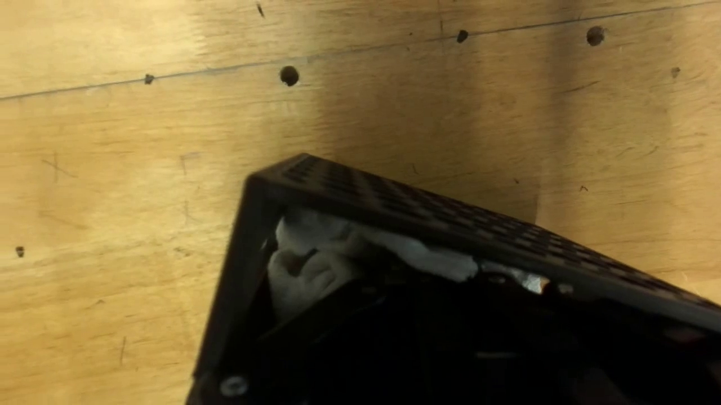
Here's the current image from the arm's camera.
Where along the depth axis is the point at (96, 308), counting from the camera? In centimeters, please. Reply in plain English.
The camera is 22.5 cm from the point at (96, 308).
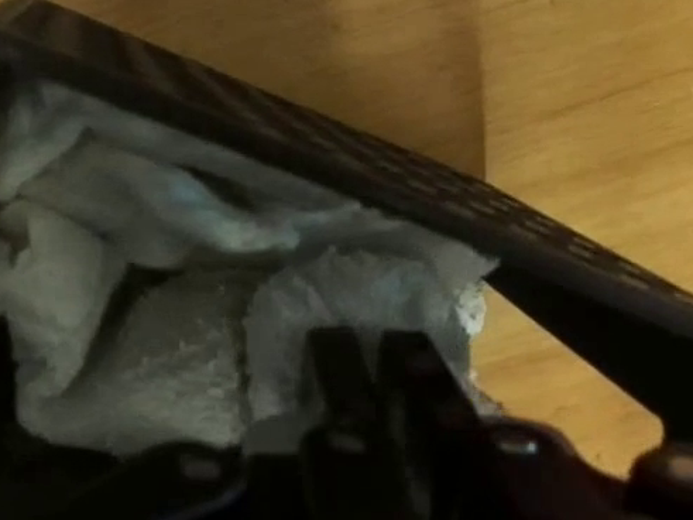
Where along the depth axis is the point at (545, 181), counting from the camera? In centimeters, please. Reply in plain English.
The camera is 29.7 cm from the point at (545, 181).
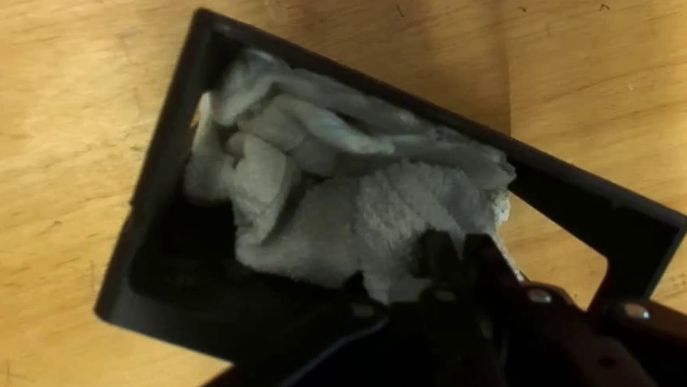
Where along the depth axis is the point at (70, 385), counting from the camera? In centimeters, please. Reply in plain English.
The camera is 29.4 cm from the point at (70, 385).
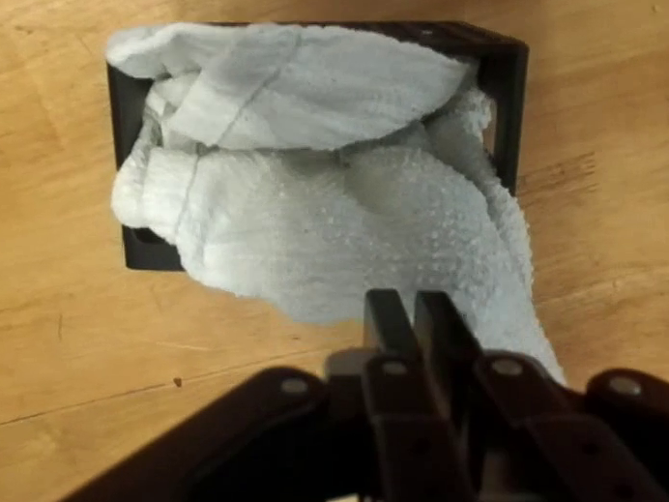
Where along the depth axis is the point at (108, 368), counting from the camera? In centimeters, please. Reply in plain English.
The camera is 42.0 cm from the point at (108, 368).
